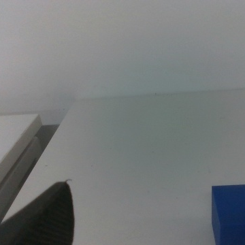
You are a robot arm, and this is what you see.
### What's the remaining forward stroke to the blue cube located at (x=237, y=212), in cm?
about 12.8 cm

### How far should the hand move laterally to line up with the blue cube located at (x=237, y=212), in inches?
2.7 in right

